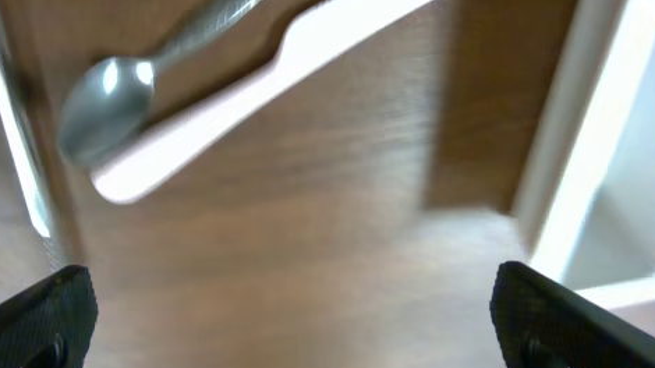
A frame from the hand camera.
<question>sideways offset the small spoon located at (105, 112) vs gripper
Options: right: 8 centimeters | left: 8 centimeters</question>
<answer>left: 8 centimeters</answer>
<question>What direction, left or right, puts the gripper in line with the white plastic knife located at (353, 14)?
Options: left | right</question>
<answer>right</answer>
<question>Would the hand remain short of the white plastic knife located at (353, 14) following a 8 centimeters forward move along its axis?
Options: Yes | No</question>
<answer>Yes</answer>
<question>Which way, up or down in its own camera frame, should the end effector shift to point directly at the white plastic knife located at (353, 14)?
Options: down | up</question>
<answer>up</answer>
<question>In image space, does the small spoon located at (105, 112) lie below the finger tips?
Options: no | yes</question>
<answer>no</answer>
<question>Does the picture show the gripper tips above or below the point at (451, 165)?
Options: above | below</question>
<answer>below</answer>
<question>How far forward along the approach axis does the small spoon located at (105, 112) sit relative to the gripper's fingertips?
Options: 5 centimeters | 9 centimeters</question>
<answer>9 centimeters</answer>
